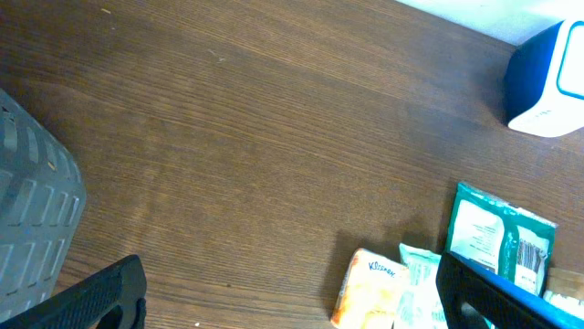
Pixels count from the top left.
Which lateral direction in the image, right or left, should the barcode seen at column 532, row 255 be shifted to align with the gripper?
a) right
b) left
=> b
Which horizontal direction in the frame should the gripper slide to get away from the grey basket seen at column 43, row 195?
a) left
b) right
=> b
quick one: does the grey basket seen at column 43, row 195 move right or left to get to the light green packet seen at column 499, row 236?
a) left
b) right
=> b
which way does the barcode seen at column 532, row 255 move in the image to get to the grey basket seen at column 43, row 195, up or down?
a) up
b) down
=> a
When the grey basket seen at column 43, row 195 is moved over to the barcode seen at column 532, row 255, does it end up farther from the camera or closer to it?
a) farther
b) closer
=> a
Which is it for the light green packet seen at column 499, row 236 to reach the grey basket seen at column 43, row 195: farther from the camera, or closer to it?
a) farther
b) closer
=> b
